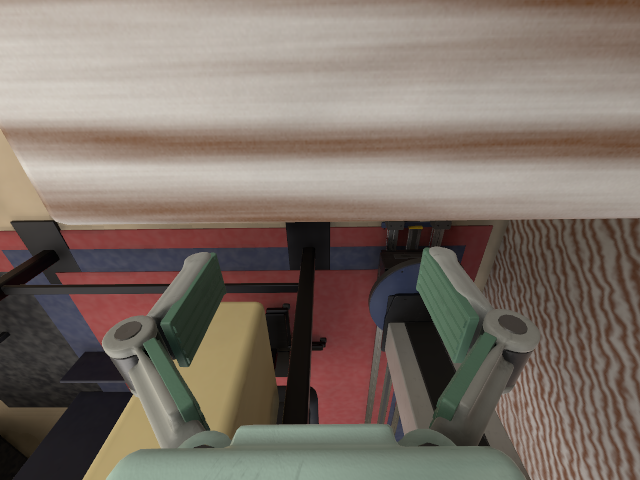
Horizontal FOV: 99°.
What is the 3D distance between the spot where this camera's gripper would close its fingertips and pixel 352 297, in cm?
134.2

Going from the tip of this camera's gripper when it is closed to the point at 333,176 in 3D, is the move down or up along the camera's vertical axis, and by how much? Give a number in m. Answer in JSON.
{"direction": "up", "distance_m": 0.052}

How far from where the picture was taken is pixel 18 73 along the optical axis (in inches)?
5.44

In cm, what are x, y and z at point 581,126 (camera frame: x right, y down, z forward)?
(14.1, -6.1, 14.8)

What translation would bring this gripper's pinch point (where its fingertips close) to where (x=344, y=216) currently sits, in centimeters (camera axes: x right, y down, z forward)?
(1.6, -3.0, 4.2)

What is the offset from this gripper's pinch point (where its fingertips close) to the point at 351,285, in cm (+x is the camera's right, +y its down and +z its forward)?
(15.9, 21.6, 126.0)

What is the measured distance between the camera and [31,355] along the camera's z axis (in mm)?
1722

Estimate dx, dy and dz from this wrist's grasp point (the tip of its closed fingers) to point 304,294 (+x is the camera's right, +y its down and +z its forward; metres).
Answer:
(-0.057, 0.185, 0.874)

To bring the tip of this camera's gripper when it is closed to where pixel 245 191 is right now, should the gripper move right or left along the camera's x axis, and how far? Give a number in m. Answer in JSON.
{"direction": "left", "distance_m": 0.046}

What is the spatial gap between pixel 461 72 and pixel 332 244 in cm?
115.6

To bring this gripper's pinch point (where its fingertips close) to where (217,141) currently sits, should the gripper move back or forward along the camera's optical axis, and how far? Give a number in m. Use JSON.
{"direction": "forward", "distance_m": 0.018}

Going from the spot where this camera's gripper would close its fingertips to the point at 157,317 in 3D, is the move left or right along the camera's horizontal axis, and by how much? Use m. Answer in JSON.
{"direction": "left", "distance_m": 0.057}

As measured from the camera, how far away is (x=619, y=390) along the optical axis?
0.770m

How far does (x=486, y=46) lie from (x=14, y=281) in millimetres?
1700

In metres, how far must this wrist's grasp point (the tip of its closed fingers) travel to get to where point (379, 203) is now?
0.064

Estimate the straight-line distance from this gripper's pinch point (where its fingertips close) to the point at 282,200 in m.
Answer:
0.058

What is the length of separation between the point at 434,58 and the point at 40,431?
3.529 meters

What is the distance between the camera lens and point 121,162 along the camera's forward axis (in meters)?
0.161

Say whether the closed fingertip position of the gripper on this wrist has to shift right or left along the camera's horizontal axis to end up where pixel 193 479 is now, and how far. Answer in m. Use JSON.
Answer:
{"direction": "left", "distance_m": 0.020}

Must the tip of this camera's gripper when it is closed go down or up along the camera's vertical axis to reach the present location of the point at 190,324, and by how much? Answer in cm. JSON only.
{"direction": "down", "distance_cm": 1.7}
